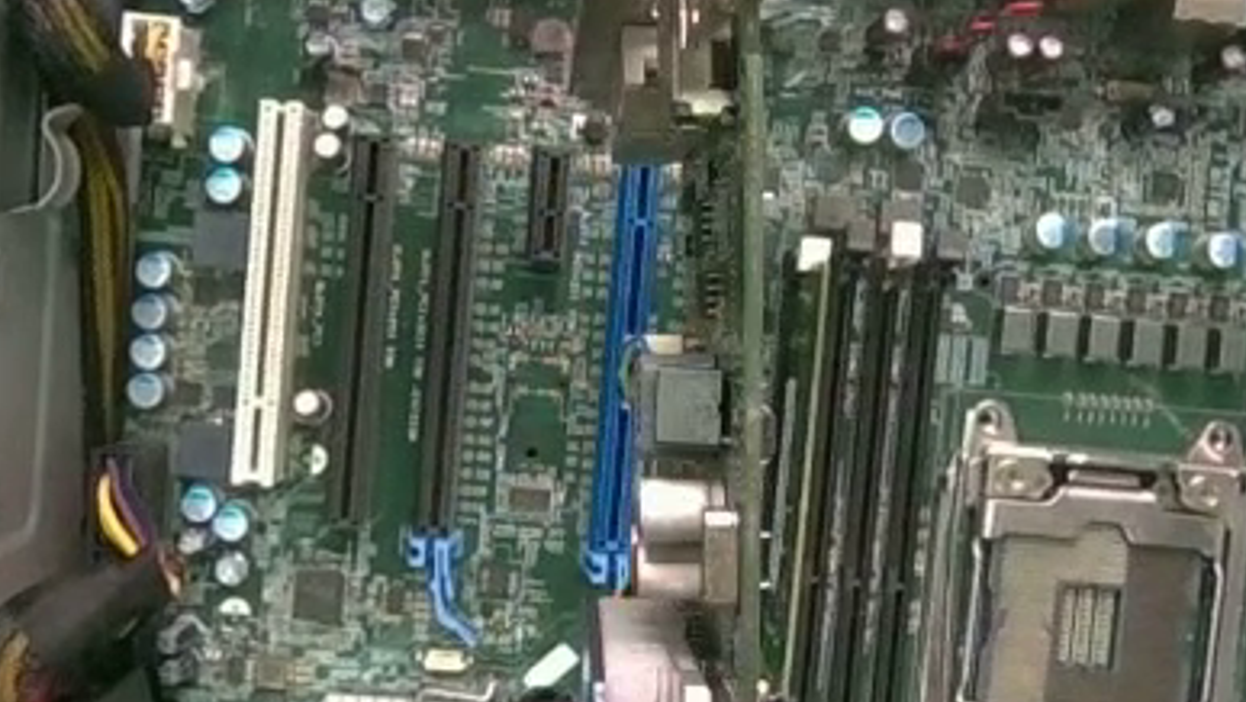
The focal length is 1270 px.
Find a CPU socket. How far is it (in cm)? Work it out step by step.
Pixel: (1083, 568)
Endpoints: (930, 610), (1241, 635)
Span in the image = √((1241 - 930)² + (635 - 610)²) = 312 px
Real span ≈ 7.6 cm
Distance = focal length × real span / span in the image = 1270 × 7.6 / 312 = 30.9 cm
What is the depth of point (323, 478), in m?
0.295
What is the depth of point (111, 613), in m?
0.236
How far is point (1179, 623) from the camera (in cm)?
30.0
